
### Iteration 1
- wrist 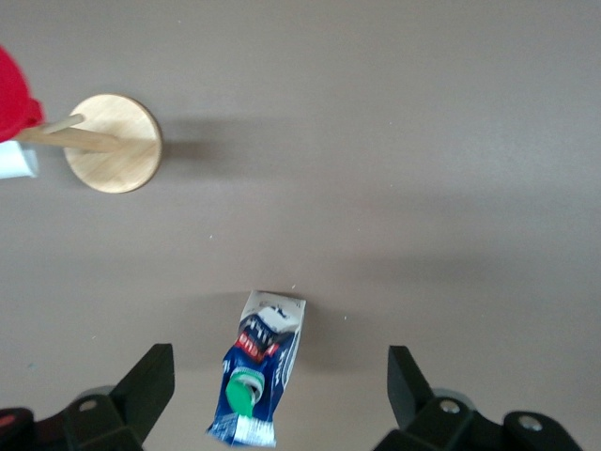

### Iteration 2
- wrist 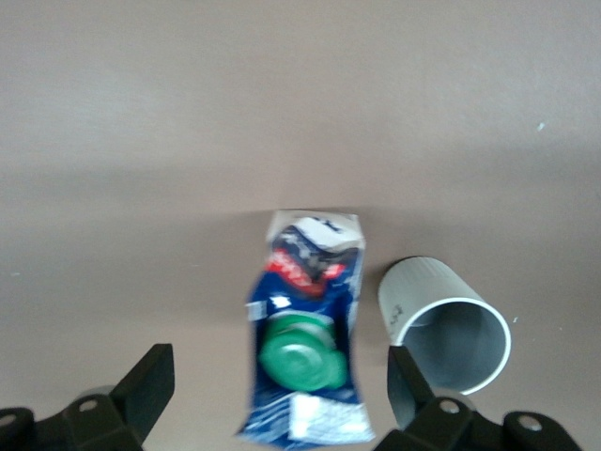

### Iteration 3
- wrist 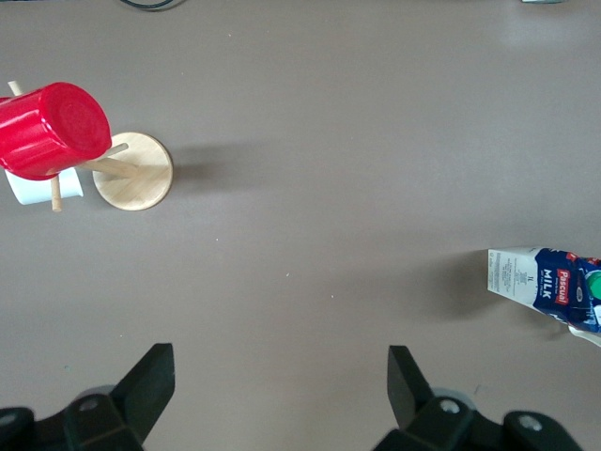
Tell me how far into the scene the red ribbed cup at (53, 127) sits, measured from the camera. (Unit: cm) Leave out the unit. 28.6
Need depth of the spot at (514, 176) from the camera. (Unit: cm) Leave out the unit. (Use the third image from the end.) 46.6
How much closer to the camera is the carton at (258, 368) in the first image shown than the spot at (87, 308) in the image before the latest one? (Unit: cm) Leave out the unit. 5.5
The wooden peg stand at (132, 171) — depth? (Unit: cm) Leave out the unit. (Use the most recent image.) 56.8
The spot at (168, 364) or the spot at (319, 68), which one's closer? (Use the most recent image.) spot at (168, 364)
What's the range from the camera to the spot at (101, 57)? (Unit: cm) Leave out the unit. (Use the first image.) 46.0
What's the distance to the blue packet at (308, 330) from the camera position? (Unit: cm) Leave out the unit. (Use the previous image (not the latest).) 15.9
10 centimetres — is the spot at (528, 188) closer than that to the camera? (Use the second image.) No
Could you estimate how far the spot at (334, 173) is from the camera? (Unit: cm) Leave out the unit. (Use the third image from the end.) 47.3
